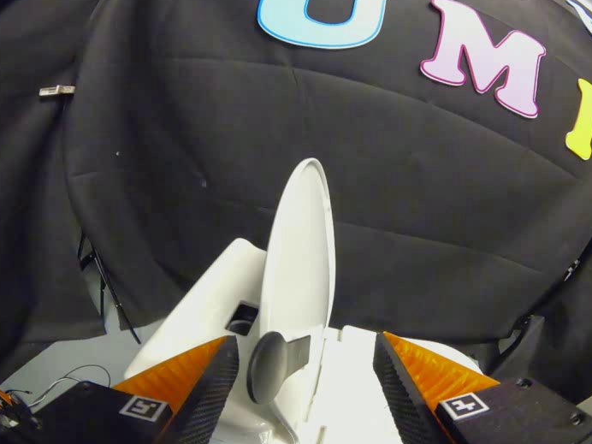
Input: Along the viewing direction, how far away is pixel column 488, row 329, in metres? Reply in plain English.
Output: Somewhere near 0.891 m.
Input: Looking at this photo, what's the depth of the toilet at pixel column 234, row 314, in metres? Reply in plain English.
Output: Around 0.390 m.
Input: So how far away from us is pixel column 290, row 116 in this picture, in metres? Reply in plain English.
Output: Around 0.624 m.
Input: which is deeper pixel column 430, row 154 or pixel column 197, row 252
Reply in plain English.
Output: Pixel column 197, row 252, it's more distant.
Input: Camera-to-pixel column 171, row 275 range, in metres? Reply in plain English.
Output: Approximately 1.039 m.
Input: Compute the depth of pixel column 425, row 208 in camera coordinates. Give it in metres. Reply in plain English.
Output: Roughly 0.685 m.
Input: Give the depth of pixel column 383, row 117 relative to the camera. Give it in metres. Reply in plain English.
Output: Depth: 0.592 m.
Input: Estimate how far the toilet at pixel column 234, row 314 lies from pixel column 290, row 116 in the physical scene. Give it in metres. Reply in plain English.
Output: ~0.515 m
